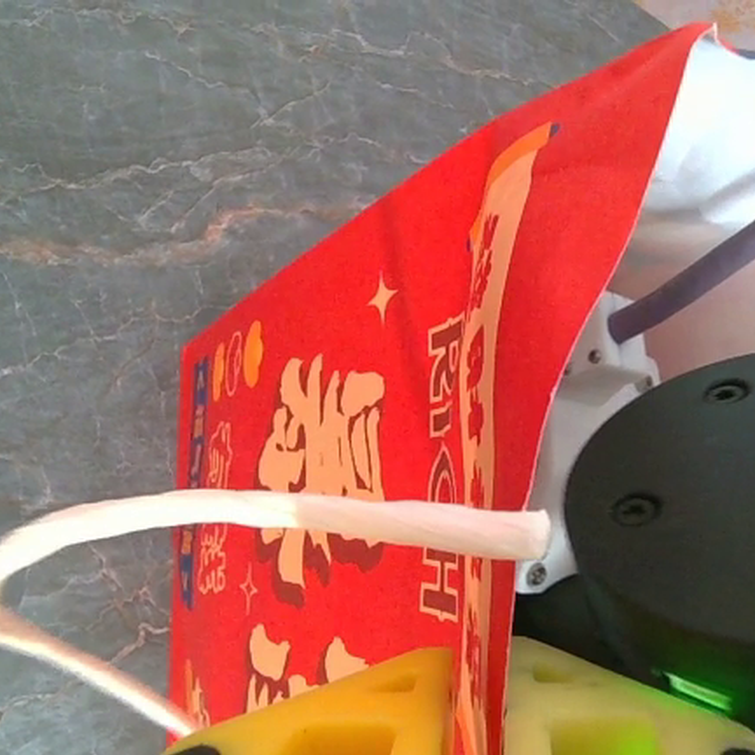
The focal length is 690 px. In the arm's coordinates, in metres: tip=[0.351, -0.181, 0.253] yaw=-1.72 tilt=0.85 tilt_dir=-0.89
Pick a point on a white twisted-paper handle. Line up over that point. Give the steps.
White twisted-paper handle: pixel (467, 532)
Going straight down, the gripper lands at: (129, 573)
Gap right in the picture ≈ -0.013 m, ignoring height (the point only appears right of the landing spot because of the viewpoint)
Gap up in the picture ≈ 0.020 m
Picture right, in the arm's axes = (cos(yaw), sin(yaw)) = (cos(-1.72), sin(-1.72)) = (-0.149, -0.989)
Picture up, in the arm's axes = (-sin(yaw), cos(yaw)) = (0.989, -0.149)
Move = gap right · picture right + gap up · picture up = -0.013 · (-0.149, -0.989) + 0.020 · (0.989, -0.149) = (0.022, 0.010) m
New position = tip + move = (0.351, -0.181) + (0.022, 0.010) = (0.373, -0.171) m
Length of the move = √(0.022² + 0.010²) = 0.024 m
Already lined up (within 0.02 m)? 0.024 ≥ 0.02, so no
